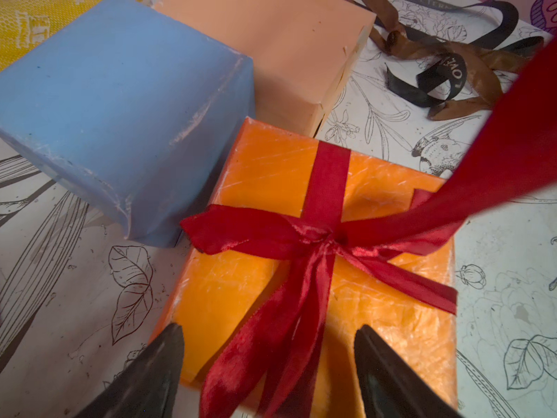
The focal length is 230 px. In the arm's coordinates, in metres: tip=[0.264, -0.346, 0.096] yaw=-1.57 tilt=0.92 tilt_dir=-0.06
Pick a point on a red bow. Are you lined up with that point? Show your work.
Red bow: at (324, 239)
Where the gripper would land if it went straight down: (270, 337)
Gap right in the image ≈ 0.024 m
Gap up in the image ≈ 0.036 m
Image right, in the arm's axes = (cos(yaw), sin(yaw)) = (cos(-1.57), sin(-1.57)) = (0.001, -1.000)
Image up, in the arm's axes = (-sin(yaw), cos(yaw)) = (1.000, 0.001)
Move = gap right × image right + gap up × image up = 0.024 × (0.001, -1.000) + 0.036 × (1.000, 0.001) = (0.036, -0.024) m
New position = tip + move = (0.264, -0.346) + (0.036, -0.024) = (0.300, -0.370) m
Length of the move = √(0.036² + (-0.024)²) = 0.043 m
Lined up (within 0.02 m)? 0.043 ≥ 0.02, so no
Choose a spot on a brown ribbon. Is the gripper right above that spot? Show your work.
Brown ribbon: at (418, 48)
Where the gripper would land if it went straight down: (270, 337)
Gap right in the image ≈ 0.185 m
Gap up in the image ≈ 0.284 m
Image right, in the arm's axes = (cos(yaw), sin(yaw)) = (cos(-1.57), sin(-1.57)) = (0.001, -1.000)
Image up, in the arm's axes = (-sin(yaw), cos(yaw)) = (1.000, 0.001)
Move = gap right × image right + gap up × image up = 0.185 × (0.001, -1.000) + 0.284 × (1.000, 0.001) = (0.284, -0.185) m
New position = tip + move = (0.264, -0.346) + (0.284, -0.185) = (0.548, -0.531) m
Length of the move = √(0.284² + (-0.185)²) = 0.339 m
Lined up (within 0.02 m)? 0.339 ≥ 0.02, so no
